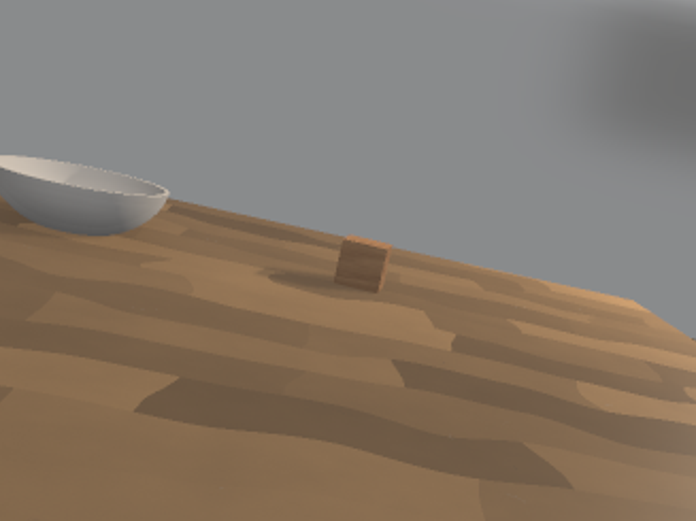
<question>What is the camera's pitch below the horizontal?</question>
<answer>9 degrees</answer>
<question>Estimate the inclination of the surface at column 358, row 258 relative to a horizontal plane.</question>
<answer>90 degrees</answer>
